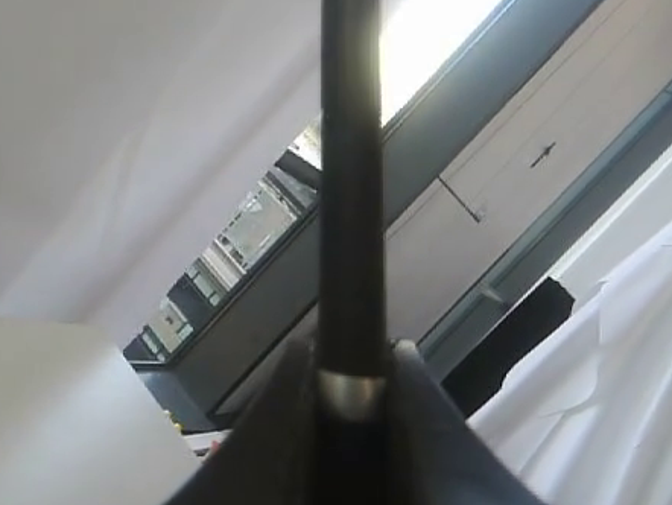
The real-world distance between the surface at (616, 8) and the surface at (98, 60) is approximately two hundred two centimetres.
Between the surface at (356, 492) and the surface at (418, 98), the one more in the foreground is the surface at (356, 492).
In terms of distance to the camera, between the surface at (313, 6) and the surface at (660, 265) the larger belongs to the surface at (660, 265).
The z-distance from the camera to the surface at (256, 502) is seven centimetres.
